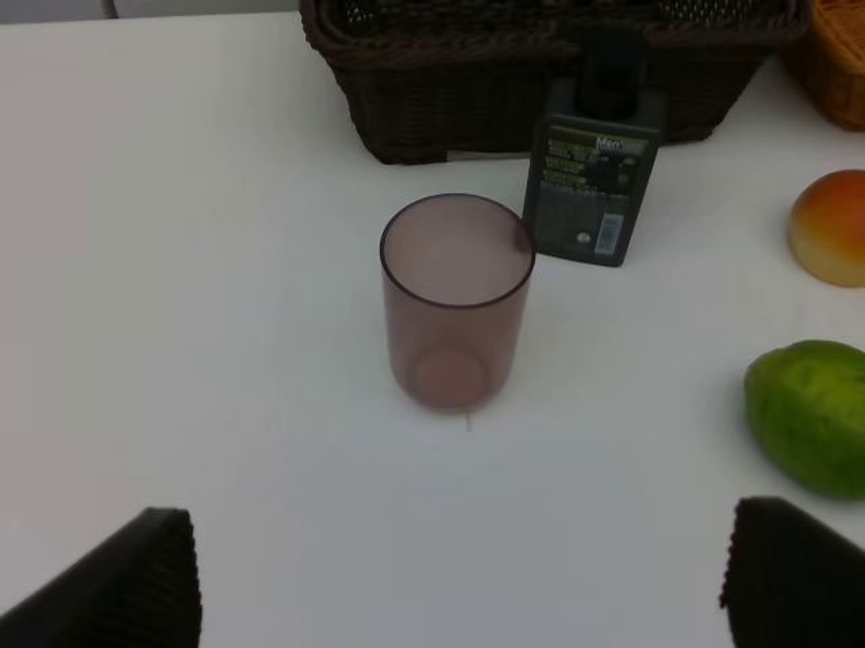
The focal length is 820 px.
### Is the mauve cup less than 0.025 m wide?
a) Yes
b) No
b)

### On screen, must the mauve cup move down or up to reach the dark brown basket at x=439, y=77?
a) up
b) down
a)

